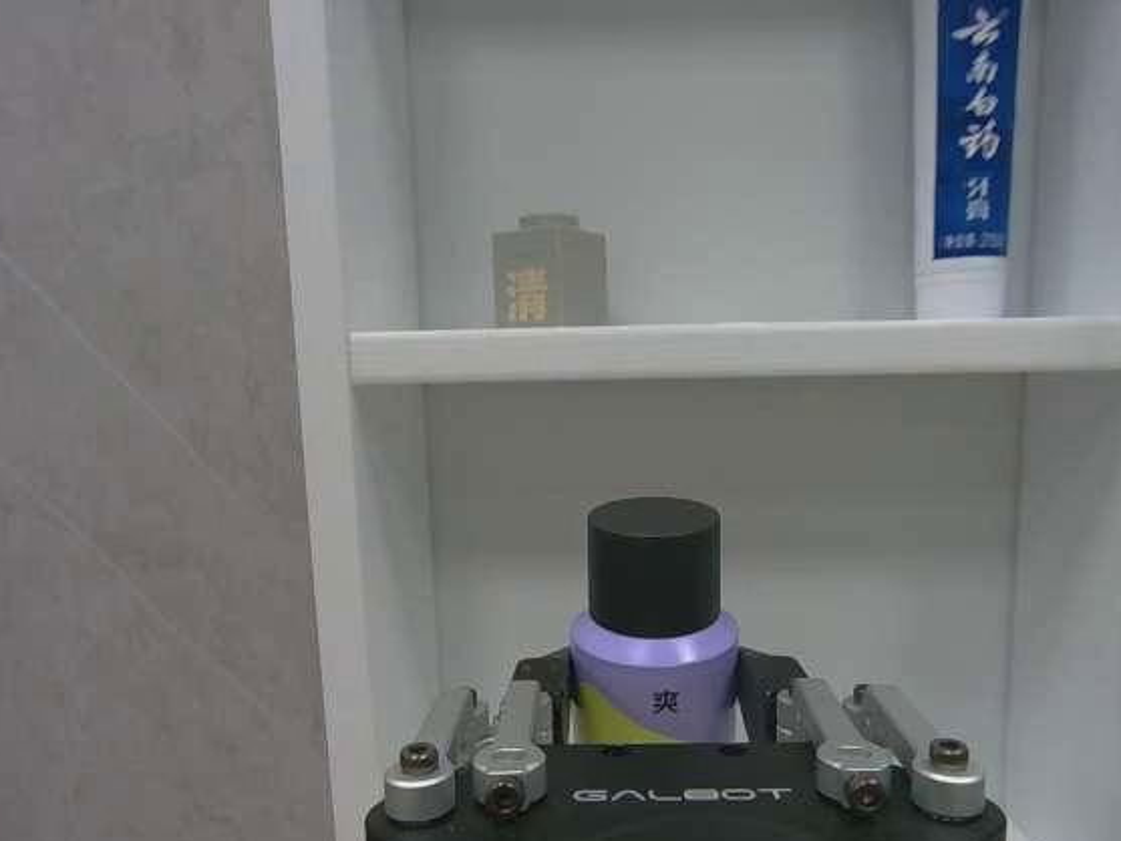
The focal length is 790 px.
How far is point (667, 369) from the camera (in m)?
0.260
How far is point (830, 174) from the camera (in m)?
0.336
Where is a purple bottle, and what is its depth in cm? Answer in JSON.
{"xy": [657, 675], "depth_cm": 18.3}
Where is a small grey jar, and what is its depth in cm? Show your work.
Position in the image: (550, 270)
Endpoints: (494, 270), (606, 270)
Size in the image = 606 - 494 = 112 px
Actual size ≈ 4.4 cm
Distance from the camera = focal length * actual size / size in the image = 790 * 4.4 / 112 = 31.0 cm
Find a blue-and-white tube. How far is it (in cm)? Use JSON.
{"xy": [971, 151], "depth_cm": 28.9}
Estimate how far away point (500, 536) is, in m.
0.364
